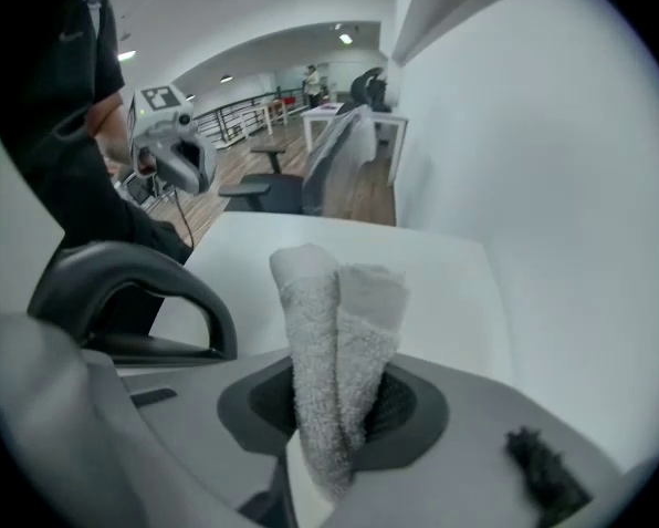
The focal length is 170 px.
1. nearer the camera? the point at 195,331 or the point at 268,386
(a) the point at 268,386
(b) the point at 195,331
a
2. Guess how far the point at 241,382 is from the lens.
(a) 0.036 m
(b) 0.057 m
b
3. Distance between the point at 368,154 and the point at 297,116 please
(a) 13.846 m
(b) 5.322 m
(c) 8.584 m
b
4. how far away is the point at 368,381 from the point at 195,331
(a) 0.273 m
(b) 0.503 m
a
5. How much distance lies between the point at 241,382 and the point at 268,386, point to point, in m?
0.012 m
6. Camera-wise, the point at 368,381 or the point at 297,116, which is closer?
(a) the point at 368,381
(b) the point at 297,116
a
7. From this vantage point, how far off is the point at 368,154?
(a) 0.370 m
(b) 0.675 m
b
